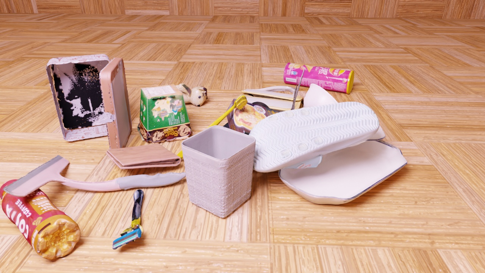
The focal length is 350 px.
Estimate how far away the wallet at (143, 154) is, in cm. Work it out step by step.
Opposite edges: (110, 158), (175, 154)
True size ≈ 12.6 cm
Size in the image = √((175 - 110)² + (158 - 154)²) = 65 px
Distance from the camera = focal length × true size / size in the image = 350 × 12.6 / 65 = 67.8 cm
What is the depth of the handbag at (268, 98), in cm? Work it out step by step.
Opposite edges: (246, 98), (303, 98)
True size ≈ 14.6 cm
Size in the image = 303 - 246 = 57 px
Distance from the camera = focal length × true size / size in the image = 350 × 14.6 / 57 = 89.6 cm
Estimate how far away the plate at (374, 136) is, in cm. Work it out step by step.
Opposite edges: (311, 102), (382, 139)
True size ≈ 16.6 cm
Size in the image = √((382 - 311)² + (139 - 102)²) = 80 px
Distance from the camera = focal length × true size / size in the image = 350 × 16.6 / 80 = 72.6 cm
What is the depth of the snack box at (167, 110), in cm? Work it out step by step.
Opposite edges: (162, 85), (162, 142)
True size ≈ 13.0 cm
Size in the image = 142 - 85 = 57 px
Distance from the camera = focal length × true size / size in the image = 350 × 13.0 / 57 = 79.8 cm
